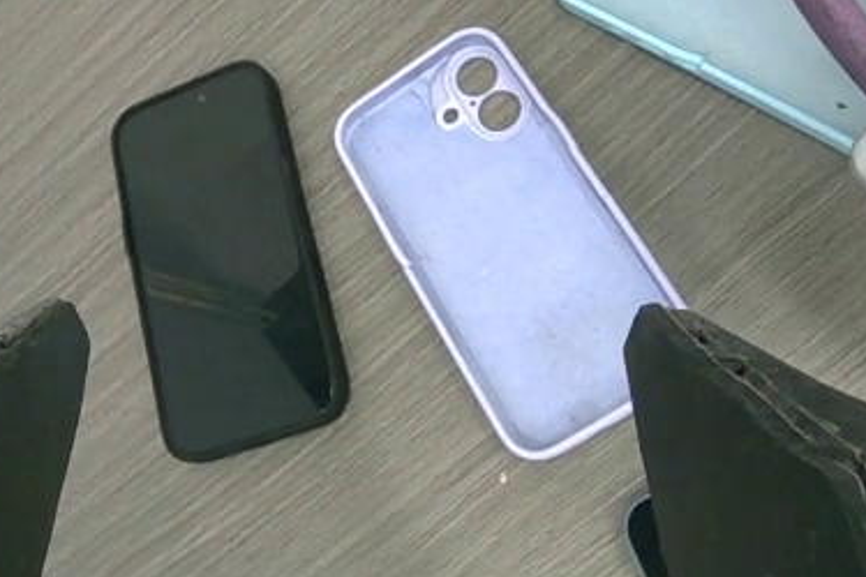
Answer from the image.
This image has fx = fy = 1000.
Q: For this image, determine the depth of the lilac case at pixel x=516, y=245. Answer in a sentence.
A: The estimated depth of the lilac case at pixel x=516, y=245 from the camera is 35.8 centimetres.
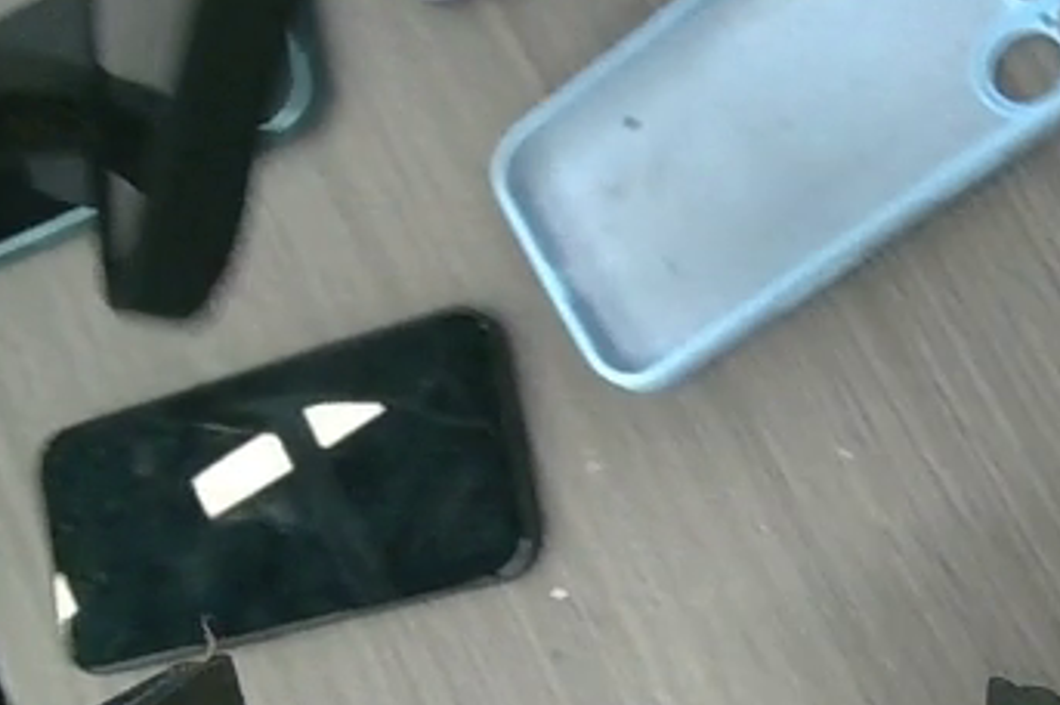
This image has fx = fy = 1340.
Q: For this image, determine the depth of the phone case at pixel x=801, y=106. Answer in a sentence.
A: The estimated depth of the phone case at pixel x=801, y=106 from the camera is 31.1 centimetres.
